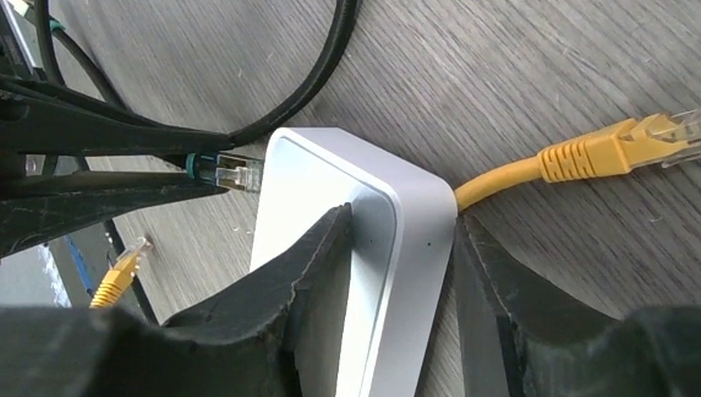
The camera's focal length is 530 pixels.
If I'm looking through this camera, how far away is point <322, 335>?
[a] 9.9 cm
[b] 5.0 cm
a
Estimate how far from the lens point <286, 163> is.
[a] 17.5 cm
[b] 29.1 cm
a
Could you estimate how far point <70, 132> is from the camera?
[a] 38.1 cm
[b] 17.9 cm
b
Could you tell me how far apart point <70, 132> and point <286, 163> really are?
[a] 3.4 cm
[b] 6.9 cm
b
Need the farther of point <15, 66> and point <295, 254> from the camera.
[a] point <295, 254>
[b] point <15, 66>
b
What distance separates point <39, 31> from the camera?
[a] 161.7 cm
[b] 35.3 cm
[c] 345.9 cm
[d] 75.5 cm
b
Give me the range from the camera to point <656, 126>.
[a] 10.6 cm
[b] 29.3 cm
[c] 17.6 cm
a
